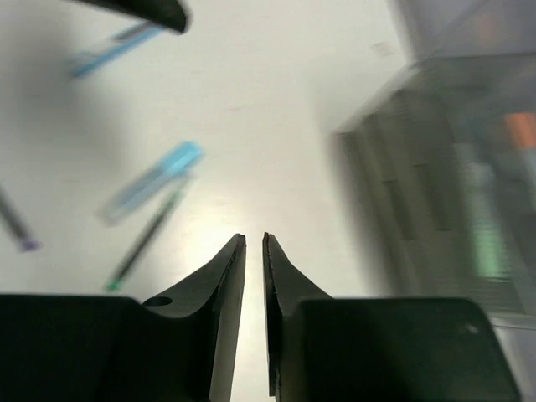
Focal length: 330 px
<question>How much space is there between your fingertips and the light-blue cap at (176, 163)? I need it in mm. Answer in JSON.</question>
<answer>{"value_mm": 235}</answer>
